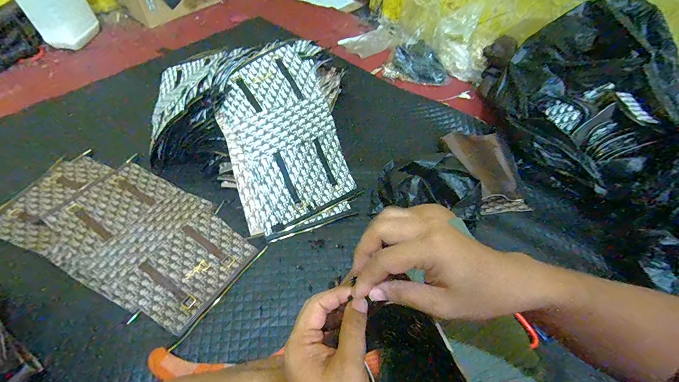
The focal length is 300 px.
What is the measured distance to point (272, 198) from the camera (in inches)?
26.81

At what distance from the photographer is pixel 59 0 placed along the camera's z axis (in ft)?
3.397

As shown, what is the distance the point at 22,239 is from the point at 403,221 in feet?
2.685

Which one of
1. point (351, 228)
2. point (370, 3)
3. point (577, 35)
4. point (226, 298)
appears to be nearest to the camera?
point (226, 298)

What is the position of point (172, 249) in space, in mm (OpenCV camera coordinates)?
(-352, 124, 632)

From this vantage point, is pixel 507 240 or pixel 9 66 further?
pixel 9 66

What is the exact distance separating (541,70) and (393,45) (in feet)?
1.783

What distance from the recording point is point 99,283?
580 millimetres

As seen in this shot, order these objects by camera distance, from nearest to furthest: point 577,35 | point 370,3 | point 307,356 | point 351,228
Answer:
point 307,356 → point 351,228 → point 577,35 → point 370,3

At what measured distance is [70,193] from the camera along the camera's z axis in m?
0.708

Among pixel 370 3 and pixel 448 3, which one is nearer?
pixel 448 3

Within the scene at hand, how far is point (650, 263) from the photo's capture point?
648 millimetres

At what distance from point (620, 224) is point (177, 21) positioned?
1.717 meters

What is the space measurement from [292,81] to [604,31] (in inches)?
31.02

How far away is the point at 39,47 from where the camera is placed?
1097 millimetres

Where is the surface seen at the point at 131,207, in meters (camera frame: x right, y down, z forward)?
(-0.474, 0.038, 0.682)

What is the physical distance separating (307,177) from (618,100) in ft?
2.638

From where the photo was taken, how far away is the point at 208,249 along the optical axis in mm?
650

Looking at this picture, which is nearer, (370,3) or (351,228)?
(351,228)

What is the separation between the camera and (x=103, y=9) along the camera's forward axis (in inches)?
49.89

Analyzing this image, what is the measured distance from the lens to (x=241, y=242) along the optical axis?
667mm

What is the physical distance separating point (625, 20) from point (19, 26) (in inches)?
72.80

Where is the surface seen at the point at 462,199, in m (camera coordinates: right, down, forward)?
(0.285, 0.020, 0.693)
